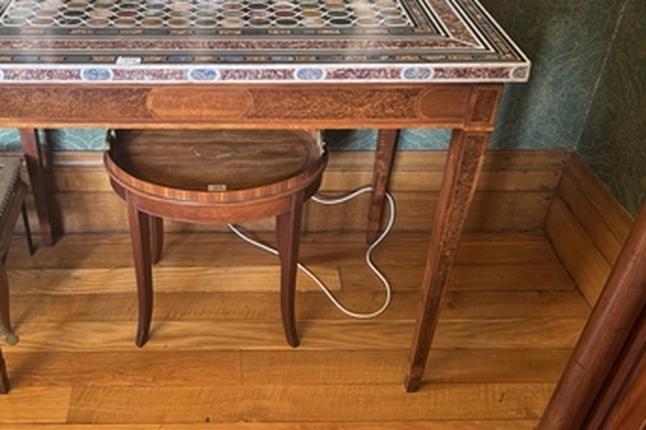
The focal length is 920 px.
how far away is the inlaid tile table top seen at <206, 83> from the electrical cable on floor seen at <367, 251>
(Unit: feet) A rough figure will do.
3
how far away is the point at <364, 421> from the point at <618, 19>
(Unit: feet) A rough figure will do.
3
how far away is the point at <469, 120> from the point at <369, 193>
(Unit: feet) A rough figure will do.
2
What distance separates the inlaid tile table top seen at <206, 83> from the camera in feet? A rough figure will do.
4
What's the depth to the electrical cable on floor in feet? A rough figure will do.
6
